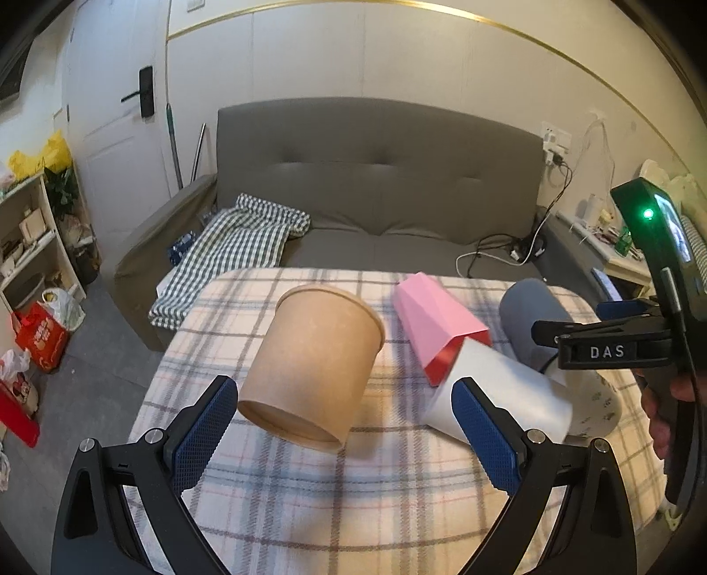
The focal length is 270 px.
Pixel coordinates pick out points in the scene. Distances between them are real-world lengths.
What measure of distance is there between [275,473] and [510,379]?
170 millimetres

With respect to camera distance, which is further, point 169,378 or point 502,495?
point 169,378

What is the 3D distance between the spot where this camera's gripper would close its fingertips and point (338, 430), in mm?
37

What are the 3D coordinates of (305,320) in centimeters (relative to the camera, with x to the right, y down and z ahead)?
(-2.3, 1.1, 16.7)

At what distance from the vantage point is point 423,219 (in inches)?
32.82

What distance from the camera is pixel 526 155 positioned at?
66.1cm

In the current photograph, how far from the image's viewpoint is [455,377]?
153 mm

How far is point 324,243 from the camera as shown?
0.795m

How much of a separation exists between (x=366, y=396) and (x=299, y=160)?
793 millimetres

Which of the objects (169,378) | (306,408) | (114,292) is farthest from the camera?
(114,292)

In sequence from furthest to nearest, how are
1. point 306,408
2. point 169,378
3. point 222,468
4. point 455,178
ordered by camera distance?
point 455,178 → point 169,378 → point 222,468 → point 306,408

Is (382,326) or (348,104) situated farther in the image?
(348,104)

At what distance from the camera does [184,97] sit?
70.1 centimetres

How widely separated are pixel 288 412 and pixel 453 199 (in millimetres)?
857

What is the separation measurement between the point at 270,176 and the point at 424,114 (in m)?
0.534

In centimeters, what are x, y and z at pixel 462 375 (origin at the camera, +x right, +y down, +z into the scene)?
(7.4, 4.5, 15.3)

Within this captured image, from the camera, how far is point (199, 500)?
5.23 inches

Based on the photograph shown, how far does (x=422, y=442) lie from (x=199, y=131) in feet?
3.830

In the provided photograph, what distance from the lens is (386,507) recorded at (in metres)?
0.142

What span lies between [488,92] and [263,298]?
3.299 feet

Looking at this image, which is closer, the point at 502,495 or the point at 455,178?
the point at 502,495

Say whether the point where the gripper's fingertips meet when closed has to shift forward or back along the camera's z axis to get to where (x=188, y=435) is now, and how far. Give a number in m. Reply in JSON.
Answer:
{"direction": "back", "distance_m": 0.065}

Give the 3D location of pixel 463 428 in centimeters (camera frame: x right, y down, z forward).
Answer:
(4.9, 5.1, 9.4)

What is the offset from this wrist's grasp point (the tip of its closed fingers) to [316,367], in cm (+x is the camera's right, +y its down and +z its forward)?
(-1.5, 0.1, 1.7)

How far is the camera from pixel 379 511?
0.140 metres

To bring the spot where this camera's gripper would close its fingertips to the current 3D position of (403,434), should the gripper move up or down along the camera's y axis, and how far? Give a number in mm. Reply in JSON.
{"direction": "down", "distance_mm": 65}

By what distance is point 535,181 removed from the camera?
27.63 inches
